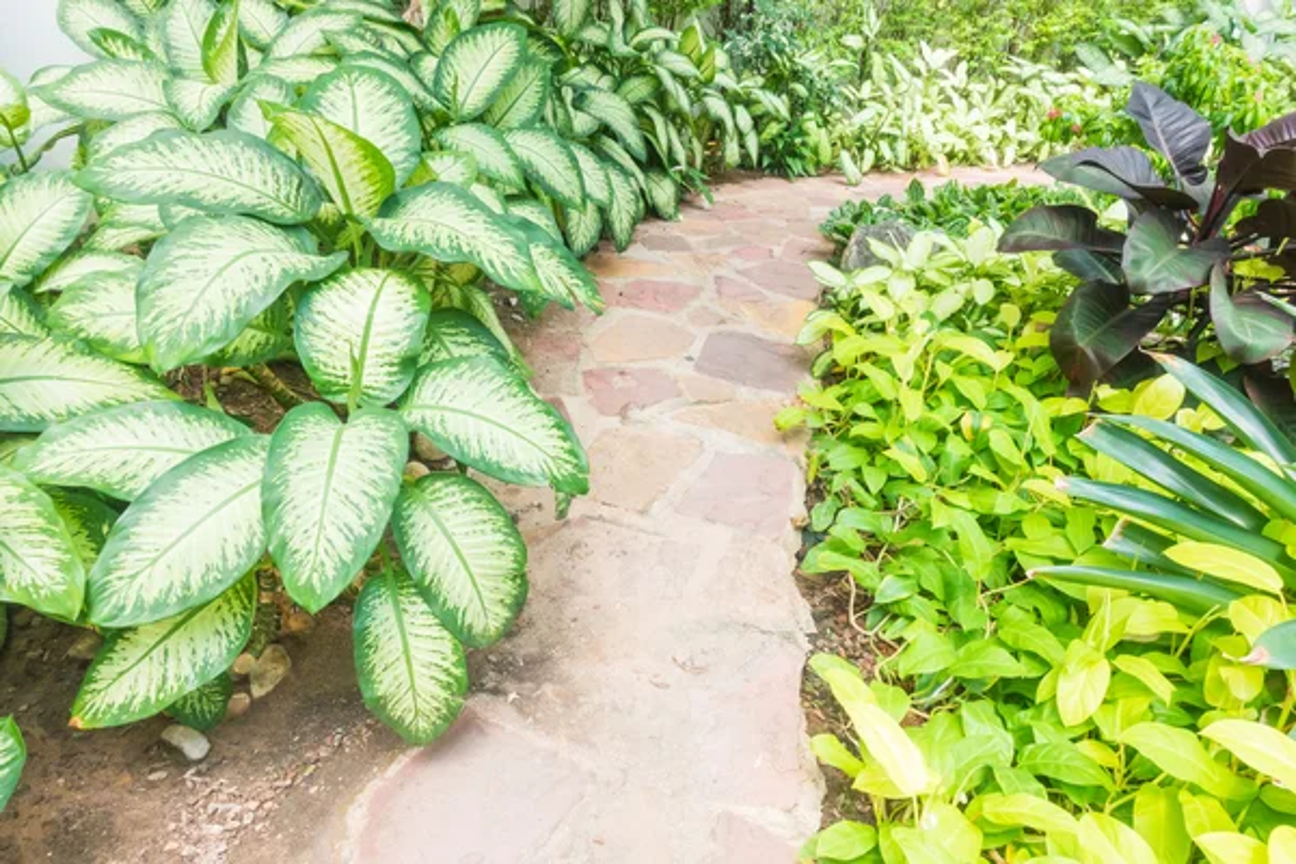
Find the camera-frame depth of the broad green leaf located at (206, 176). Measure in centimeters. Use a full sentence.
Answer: The broad green leaf located at (206, 176) is at a depth of 113.1 centimeters.
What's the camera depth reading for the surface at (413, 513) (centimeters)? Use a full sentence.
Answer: In this image, the depth of the surface at (413, 513) is roughly 112.0 centimeters.
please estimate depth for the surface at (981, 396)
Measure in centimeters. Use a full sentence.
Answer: The surface at (981, 396) is at a depth of 166.0 centimeters.
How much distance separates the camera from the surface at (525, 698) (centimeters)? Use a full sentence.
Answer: The surface at (525, 698) has a depth from the camera of 124.0 centimeters.
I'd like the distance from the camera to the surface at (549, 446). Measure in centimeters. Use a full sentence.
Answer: The distance between the lens and the surface at (549, 446) is 111.4 centimeters.
